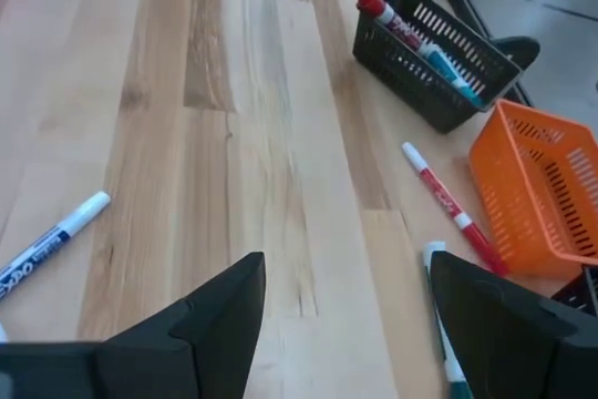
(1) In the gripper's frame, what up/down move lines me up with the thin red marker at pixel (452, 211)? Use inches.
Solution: Move the gripper 2.3 inches down.
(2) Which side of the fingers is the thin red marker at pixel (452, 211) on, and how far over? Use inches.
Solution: Best guess: 4.1 inches right.
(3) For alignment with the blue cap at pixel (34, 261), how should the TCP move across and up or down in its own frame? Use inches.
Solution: Move 6.1 inches left and 1.5 inches down.
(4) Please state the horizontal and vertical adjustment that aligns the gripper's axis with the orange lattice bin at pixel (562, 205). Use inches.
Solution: Move 9.0 inches right and 2.7 inches down.
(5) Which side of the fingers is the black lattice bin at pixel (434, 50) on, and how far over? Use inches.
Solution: Best guess: 4.7 inches right.
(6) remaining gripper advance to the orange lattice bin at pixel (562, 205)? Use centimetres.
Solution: Roughly 22.7 centimetres ahead of the tips.
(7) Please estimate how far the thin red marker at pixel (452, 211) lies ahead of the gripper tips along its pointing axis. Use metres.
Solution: About 0.183 metres along the axis.
